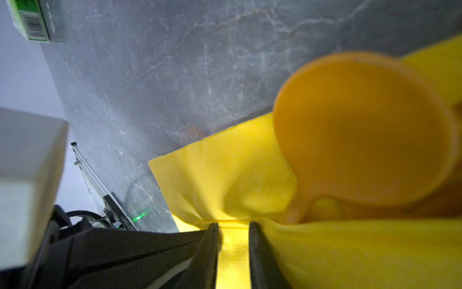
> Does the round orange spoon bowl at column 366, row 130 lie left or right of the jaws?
right
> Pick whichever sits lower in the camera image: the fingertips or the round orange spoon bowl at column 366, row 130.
the fingertips
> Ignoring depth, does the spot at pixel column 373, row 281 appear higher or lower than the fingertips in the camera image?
lower
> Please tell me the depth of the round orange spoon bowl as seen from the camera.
4.6 cm
